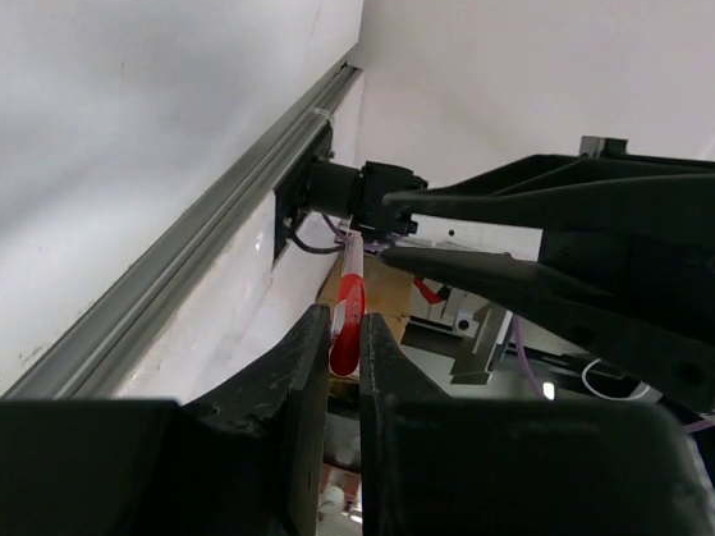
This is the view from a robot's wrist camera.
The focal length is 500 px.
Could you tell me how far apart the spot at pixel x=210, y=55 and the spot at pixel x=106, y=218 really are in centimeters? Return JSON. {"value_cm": 12.8}
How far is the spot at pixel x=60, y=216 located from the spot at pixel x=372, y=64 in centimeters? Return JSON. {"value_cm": 66.2}
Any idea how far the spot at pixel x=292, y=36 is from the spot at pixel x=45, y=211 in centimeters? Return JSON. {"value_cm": 31.2}
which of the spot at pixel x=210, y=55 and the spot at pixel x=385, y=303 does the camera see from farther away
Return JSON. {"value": "spot at pixel x=385, y=303"}
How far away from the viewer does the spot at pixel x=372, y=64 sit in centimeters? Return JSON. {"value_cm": 79.2}
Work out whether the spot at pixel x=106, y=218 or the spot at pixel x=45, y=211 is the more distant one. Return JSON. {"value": "spot at pixel x=106, y=218"}
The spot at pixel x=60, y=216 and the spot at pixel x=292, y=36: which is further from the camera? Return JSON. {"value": "spot at pixel x=292, y=36"}
